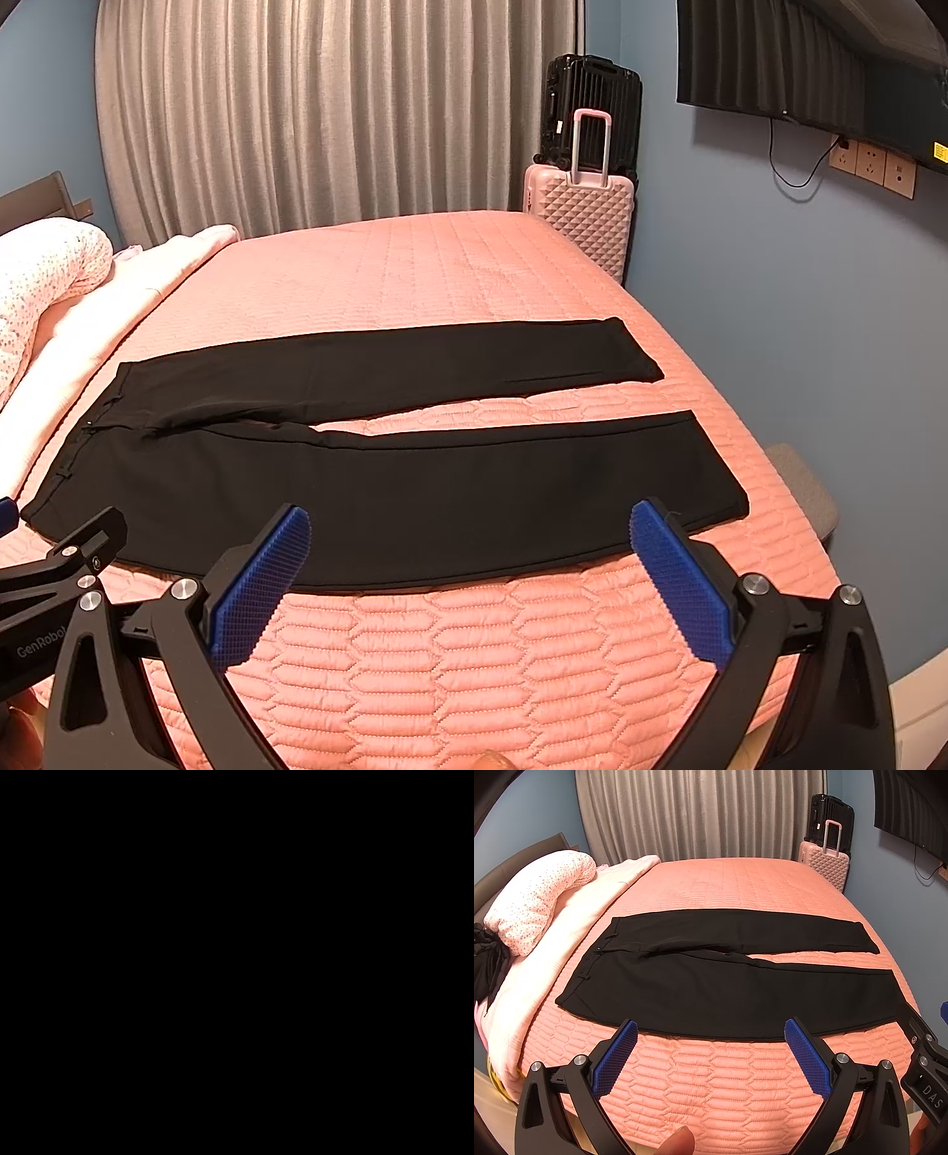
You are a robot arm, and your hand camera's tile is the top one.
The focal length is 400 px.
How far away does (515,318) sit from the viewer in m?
0.700

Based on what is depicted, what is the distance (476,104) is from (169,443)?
5.595 feet

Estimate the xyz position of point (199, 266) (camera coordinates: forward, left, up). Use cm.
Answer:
(101.3, 88.8, 38.1)

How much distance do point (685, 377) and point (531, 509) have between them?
1.266 ft

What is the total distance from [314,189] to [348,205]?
0.594ft

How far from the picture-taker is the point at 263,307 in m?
0.749

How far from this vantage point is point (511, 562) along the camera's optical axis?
1.030 feet

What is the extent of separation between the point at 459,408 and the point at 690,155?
1.269 metres

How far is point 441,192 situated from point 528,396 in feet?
4.885

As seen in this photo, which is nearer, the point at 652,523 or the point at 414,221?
the point at 652,523

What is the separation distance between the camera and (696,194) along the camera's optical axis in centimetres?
108.8

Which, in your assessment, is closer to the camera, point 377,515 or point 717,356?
point 377,515

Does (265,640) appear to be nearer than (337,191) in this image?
Yes

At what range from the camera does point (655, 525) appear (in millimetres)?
100

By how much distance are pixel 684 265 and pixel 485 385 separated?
1.146 m

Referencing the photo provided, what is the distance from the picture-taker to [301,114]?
4.125 feet

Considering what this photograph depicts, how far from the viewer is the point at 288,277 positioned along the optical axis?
884 mm

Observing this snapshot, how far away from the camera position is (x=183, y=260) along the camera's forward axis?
956 mm

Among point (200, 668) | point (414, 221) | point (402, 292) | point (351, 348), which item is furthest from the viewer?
point (414, 221)

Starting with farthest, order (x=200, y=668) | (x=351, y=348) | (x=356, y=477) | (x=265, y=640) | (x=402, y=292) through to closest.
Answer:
(x=402, y=292) → (x=351, y=348) → (x=356, y=477) → (x=265, y=640) → (x=200, y=668)

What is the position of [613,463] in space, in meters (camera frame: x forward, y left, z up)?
(0.403, -0.152, -0.086)

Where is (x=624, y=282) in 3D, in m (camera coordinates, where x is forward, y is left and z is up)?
(1.672, -0.687, 0.469)

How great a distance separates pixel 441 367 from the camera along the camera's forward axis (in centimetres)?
51.9
